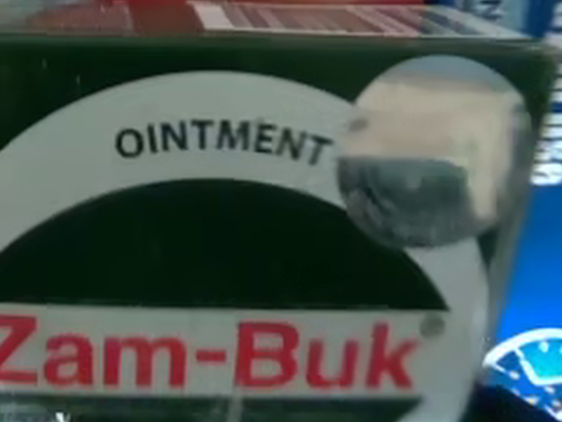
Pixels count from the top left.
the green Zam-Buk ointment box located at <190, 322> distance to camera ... 7.8 centimetres
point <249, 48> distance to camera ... 6.9 centimetres
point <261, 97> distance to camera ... 7.1 centimetres
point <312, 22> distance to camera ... 7.9 centimetres
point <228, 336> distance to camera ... 7.9 centimetres
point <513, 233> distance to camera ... 8.3 centimetres
